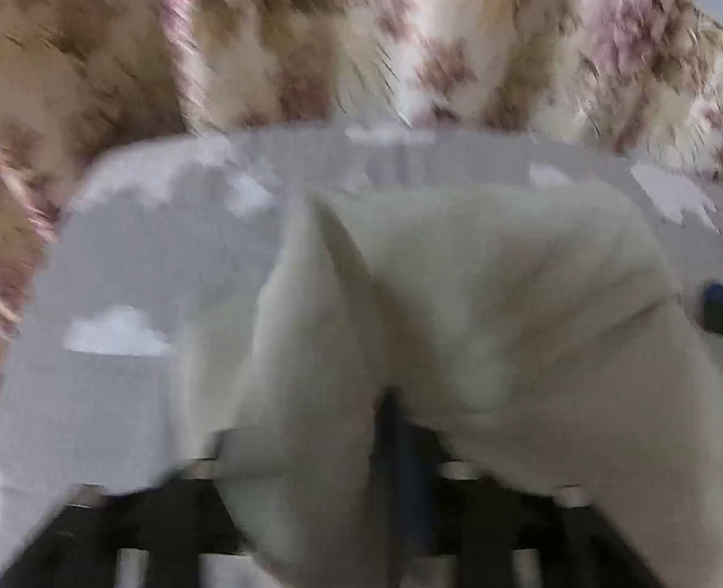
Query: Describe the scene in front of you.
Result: A pale, cream-coloured cloth lies crumpled on a grey surface patterned with white cloud shapes. Behind it hangs or drapes a floral fabric in cream, brown and pink tones. Dark gripper parts are at the bottom of the blurry view, with the cloth bunched up around them.
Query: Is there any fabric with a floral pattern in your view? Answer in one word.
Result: Yes
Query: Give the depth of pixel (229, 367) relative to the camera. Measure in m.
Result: 0.190 m
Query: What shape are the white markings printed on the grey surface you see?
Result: Cloud-like, with bumpy edges
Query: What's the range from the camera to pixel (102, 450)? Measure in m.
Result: 0.155 m
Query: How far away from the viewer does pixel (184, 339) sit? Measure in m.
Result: 0.197 m
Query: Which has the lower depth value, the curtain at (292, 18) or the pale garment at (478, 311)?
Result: the pale garment
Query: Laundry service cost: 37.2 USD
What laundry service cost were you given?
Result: The laundry service cost is 37.2 USD.
